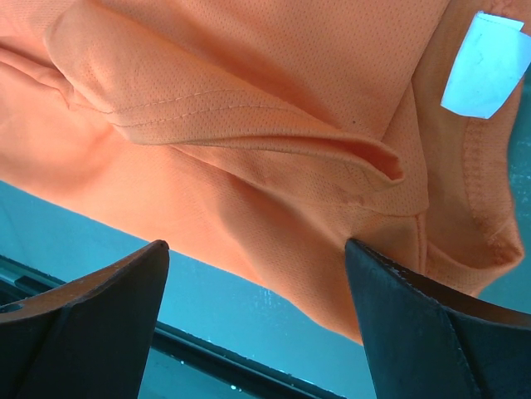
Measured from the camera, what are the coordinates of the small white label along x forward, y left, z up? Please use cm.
(9.4, -6.7, 4.2)
